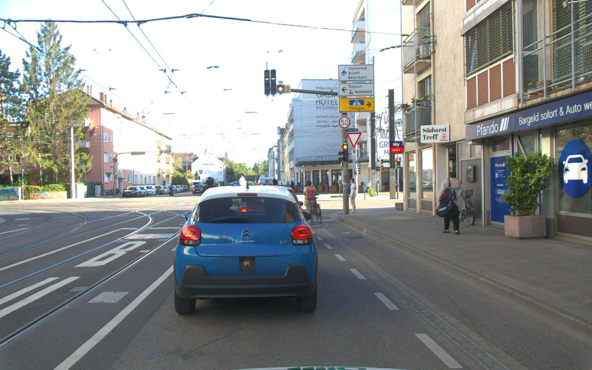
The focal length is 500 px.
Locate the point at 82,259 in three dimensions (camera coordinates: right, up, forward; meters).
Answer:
(-4.51, -1.52, 10.28)

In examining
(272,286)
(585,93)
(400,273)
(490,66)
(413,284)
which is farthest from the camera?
(490,66)

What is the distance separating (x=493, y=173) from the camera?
47.9 feet

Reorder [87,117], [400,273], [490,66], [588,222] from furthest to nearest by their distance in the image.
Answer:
[87,117]
[490,66]
[588,222]
[400,273]

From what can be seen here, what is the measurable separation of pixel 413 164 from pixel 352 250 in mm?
12330

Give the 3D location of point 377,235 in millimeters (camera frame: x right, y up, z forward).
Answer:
(2211, -1465, 14432)

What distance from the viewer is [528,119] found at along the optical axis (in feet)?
38.2

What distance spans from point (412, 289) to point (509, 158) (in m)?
5.73

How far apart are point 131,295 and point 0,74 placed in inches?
2429

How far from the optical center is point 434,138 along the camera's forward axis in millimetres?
17818

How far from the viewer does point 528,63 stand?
453 inches

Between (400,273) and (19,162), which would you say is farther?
(19,162)

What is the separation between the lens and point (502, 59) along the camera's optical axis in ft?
41.3

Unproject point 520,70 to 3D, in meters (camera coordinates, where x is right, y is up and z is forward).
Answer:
(5.17, 2.50, 11.73)

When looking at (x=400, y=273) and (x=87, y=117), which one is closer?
(x=400, y=273)

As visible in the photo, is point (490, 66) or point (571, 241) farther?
point (490, 66)

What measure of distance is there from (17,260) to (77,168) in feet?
180

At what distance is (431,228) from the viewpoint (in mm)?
14613

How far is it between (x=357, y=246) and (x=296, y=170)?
61.8m

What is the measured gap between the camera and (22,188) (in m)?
56.5

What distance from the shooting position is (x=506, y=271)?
7.86 meters

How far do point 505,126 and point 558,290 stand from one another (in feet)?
23.0

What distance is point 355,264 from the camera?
9.76 meters
